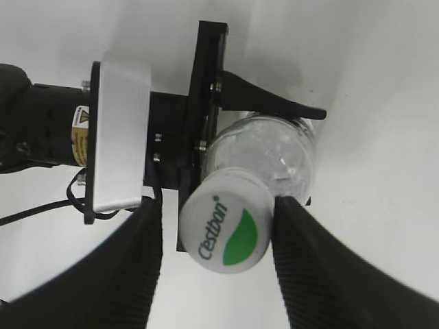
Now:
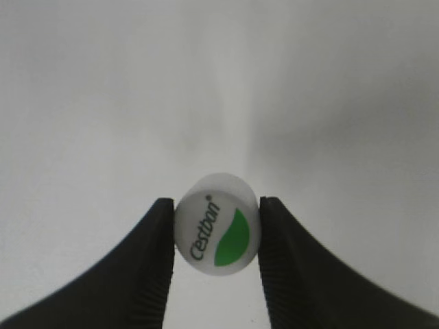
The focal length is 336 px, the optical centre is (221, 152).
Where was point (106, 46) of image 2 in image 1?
out of view
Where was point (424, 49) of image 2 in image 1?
out of view
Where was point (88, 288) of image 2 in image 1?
on the gripper
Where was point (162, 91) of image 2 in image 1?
out of view
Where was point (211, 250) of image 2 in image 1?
moved
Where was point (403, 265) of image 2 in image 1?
out of view
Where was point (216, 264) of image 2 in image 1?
moved
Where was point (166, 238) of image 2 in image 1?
on the gripper
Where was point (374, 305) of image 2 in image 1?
on the gripper
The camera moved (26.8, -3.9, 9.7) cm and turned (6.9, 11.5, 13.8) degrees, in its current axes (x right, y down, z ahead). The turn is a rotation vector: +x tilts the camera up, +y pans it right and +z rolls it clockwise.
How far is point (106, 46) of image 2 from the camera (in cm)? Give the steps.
Match in image 1: out of view, so can't triangulate
Depth by eye ≈ 15.3 cm
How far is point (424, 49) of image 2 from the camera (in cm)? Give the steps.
Match in image 1: out of view, so can't triangulate
Depth by eye ≈ 14.0 cm
